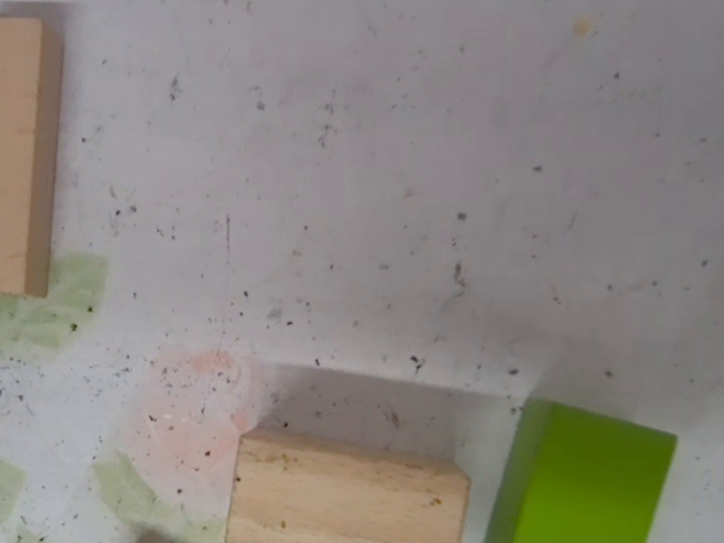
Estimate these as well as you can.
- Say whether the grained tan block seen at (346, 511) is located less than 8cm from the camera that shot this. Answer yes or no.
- No
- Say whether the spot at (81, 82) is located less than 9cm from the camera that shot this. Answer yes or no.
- No
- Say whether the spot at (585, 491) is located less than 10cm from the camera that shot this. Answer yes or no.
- No
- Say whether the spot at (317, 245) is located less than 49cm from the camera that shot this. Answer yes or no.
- Yes
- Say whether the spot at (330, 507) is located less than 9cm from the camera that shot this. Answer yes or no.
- No
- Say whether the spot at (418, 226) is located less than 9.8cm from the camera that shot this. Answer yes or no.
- No
